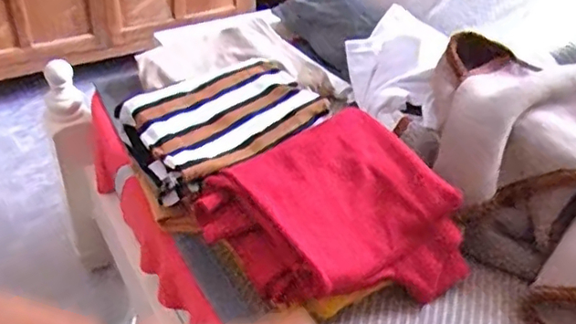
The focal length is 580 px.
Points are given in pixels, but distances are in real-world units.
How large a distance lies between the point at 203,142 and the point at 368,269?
0.261 meters

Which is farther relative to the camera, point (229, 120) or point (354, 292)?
point (229, 120)

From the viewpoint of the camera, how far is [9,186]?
1374mm

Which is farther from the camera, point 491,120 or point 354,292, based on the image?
point 491,120

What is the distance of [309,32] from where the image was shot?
111.5 centimetres

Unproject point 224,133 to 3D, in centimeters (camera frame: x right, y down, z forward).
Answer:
(-8.3, -3.6, 74.5)

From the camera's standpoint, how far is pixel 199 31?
3.305 feet

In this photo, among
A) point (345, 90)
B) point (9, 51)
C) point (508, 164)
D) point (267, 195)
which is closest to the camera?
point (267, 195)

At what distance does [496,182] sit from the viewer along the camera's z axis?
0.701 metres

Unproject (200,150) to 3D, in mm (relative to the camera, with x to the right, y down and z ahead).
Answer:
(-108, -14, 711)

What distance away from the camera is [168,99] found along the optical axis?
2.438ft

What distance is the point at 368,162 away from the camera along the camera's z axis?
2.135ft

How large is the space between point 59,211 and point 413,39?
90.2 centimetres

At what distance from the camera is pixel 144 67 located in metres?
0.938

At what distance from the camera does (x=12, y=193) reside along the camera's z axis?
137.0 cm

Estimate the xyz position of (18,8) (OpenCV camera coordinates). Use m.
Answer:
(-0.638, -0.363, 1.355)

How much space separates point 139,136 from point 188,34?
34.5cm

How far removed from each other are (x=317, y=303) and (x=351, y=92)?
0.455 meters

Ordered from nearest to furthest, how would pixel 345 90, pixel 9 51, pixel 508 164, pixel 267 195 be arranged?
pixel 267 195 < pixel 508 164 < pixel 345 90 < pixel 9 51

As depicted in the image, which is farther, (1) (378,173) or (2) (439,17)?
(2) (439,17)

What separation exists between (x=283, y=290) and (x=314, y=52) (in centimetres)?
63.7

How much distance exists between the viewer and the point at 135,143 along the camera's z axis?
0.750 m

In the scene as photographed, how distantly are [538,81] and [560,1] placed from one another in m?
0.385
